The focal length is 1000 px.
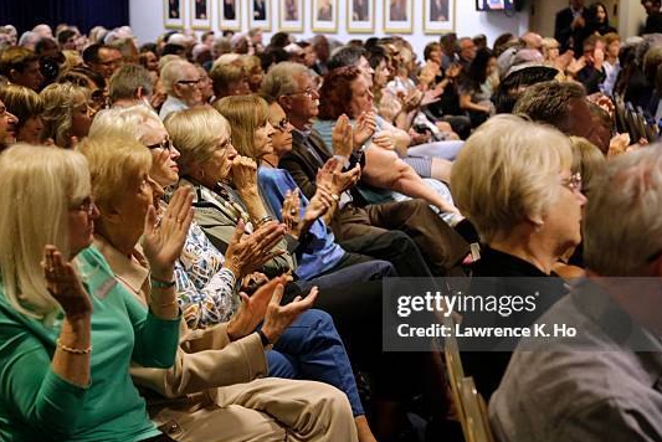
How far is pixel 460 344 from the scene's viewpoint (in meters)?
2.37

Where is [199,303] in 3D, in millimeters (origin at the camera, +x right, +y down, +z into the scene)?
(-406, 255, 3068)

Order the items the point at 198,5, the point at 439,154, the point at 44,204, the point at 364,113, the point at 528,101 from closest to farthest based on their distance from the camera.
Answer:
the point at 44,204 < the point at 528,101 < the point at 364,113 < the point at 439,154 < the point at 198,5

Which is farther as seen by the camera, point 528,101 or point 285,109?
point 285,109

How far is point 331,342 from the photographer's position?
10.9 feet

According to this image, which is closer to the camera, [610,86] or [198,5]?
[610,86]

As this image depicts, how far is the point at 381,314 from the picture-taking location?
12.5 feet

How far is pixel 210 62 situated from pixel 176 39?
1.19 meters

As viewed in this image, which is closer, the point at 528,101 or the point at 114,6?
the point at 528,101

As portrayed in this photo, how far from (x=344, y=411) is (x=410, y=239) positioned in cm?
190

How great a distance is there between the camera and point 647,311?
5.48 ft

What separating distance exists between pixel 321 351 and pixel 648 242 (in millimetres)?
1786

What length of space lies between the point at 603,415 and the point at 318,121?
4.39m

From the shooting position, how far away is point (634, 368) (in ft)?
5.21

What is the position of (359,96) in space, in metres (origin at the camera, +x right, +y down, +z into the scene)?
(0.16, -0.71, 5.71)

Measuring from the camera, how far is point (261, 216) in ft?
12.8

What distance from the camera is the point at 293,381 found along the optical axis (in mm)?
2934

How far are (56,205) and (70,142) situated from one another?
2620 mm

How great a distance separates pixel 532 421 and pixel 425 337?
2235 millimetres

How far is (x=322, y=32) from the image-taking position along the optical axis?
699 inches

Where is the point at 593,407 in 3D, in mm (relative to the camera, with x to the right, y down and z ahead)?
(404, 288, 1542)

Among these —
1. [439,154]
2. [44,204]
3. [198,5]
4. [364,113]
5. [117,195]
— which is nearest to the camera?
[44,204]

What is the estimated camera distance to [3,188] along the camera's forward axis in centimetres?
213
